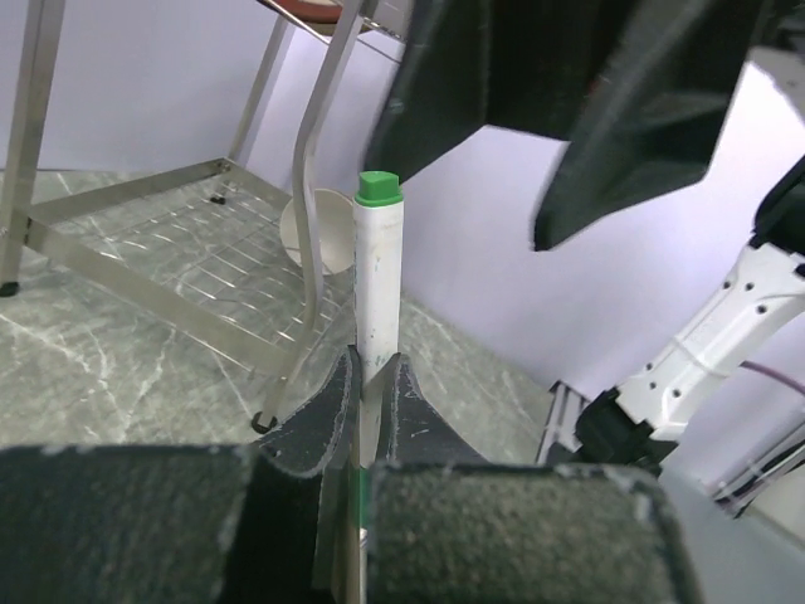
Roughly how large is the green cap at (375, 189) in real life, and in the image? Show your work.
Actual size ≈ 1.0 cm
Endpoints: (359, 189), (400, 189)
Size in pixels = 400 - 359 = 41 px
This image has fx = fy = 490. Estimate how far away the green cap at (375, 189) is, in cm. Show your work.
Distance from the camera = focal length * actual size / size in pixels = 490 * 1.0 / 41 = 12.0 cm
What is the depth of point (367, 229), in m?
0.122
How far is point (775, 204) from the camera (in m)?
0.414
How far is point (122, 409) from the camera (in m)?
0.395
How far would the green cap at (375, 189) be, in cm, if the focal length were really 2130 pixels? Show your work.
Distance from the camera = focal length * actual size / size in pixels = 2130 * 1.0 / 41 = 52.0 cm
